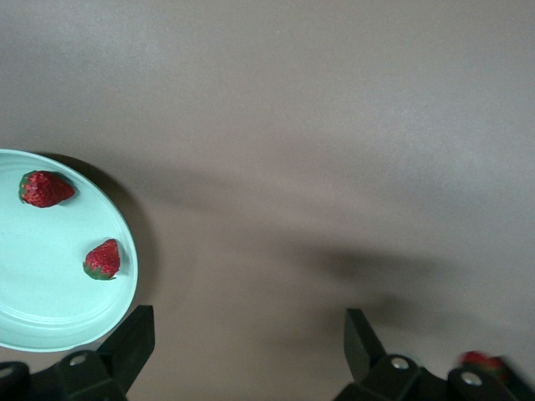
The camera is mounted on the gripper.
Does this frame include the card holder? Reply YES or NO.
NO.

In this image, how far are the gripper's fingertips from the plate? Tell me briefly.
26.5 centimeters away.

